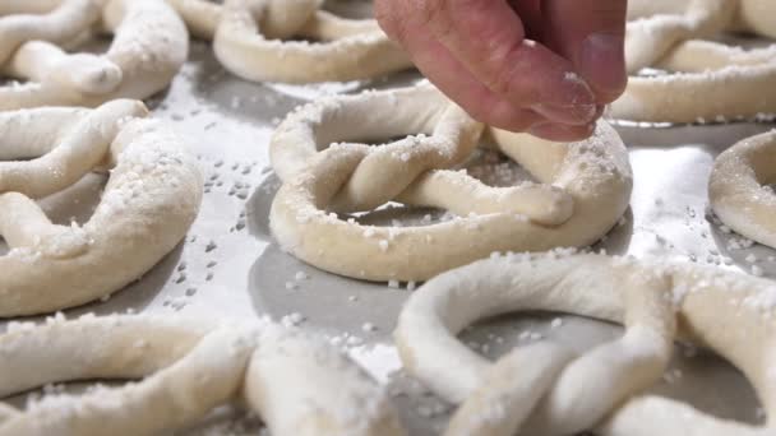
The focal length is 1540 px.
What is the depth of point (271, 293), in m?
0.480
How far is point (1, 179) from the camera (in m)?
0.495
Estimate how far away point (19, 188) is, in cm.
49.9
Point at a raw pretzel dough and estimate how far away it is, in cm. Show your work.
Position in the image: (429, 181)
Endpoints: (283, 181), (628, 194)
Apparent size = √((628 - 283)² + (194 - 181)²) = 345 px
Real size ≈ 11.0 cm
Depth = focal length × real size / apparent size = 1540 × 11.0 / 345 = 49.1 cm
